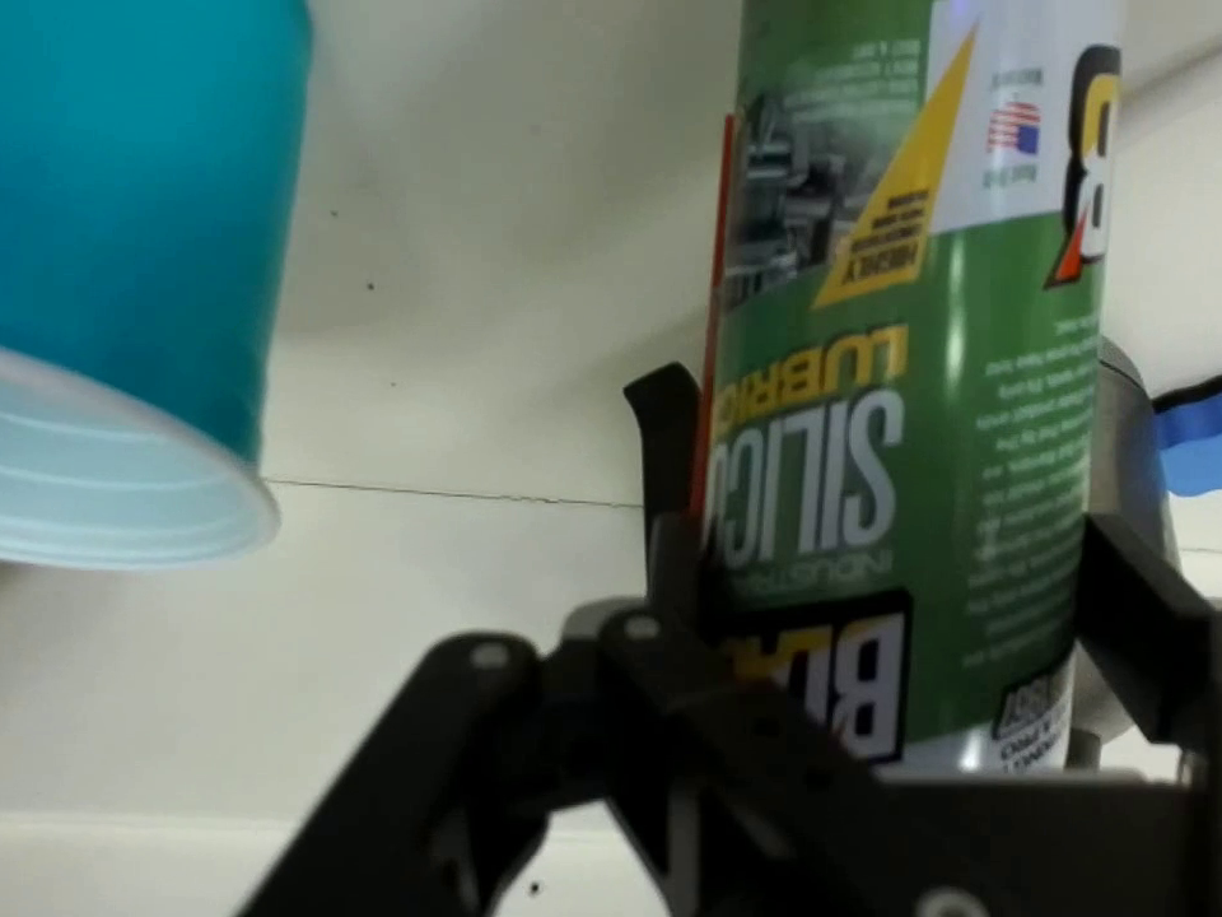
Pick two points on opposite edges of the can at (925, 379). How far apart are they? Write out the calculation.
Physical span: about 5.9 cm
Edge pixels: (707, 362), (1095, 393)
Apparent span = sqrt((1095 - 707)^2 + (393 - 362)^2) = 389 px
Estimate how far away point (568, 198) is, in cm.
25.7
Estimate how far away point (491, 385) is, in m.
0.35
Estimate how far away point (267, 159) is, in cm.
17.9
